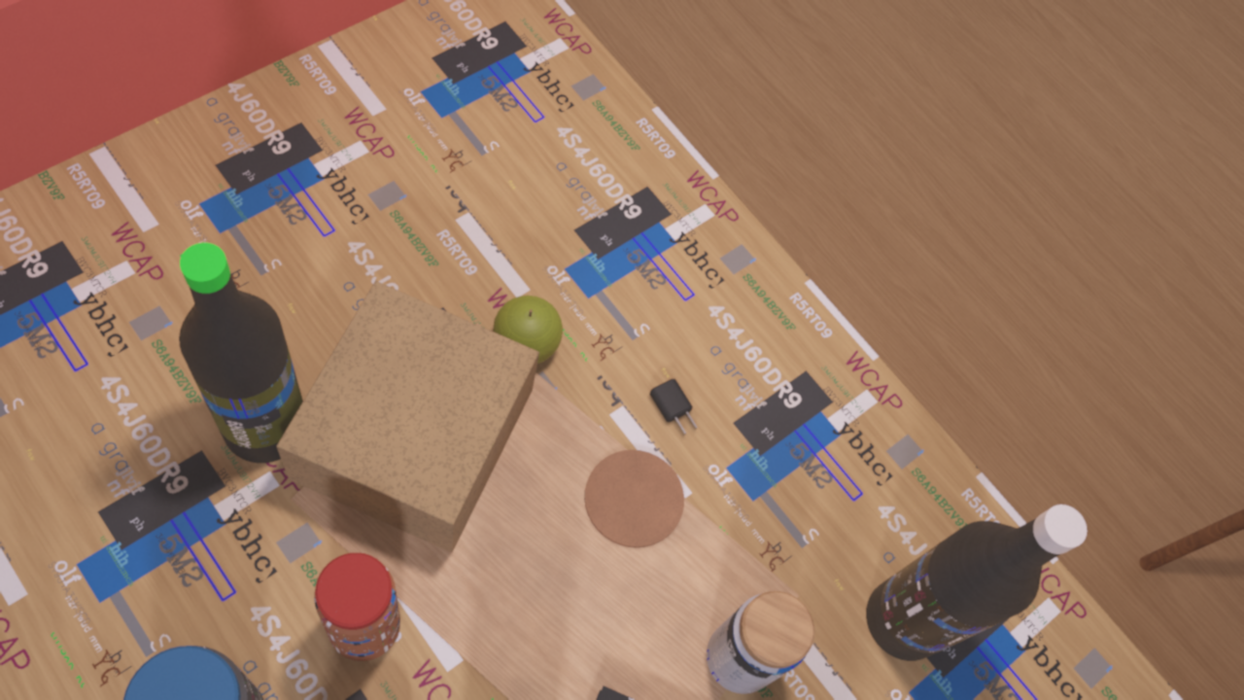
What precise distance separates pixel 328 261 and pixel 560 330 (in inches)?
9.62

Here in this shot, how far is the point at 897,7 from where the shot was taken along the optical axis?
101.50 inches

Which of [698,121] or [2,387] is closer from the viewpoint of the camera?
[2,387]

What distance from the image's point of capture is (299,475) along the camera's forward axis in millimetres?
995

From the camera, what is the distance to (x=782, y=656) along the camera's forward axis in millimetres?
886

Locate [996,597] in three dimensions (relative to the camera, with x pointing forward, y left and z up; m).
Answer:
(0.853, -0.279, -0.184)

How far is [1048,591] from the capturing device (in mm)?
1082

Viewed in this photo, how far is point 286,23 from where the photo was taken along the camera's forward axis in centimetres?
117.5

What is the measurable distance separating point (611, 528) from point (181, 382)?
0.416 m

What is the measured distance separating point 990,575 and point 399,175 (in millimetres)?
691

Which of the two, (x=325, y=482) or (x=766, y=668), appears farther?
(x=325, y=482)

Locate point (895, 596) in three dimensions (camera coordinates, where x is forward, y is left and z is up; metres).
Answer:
(0.977, -0.234, -0.210)

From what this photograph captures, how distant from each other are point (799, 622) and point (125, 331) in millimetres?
663

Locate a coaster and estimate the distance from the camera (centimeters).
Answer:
(634, 498), 105.7 centimeters

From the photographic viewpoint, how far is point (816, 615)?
1040mm

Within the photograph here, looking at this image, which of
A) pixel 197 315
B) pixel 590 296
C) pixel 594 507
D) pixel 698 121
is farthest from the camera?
pixel 698 121

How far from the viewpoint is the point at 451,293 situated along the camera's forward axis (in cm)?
112.5

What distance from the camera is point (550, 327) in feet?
3.485
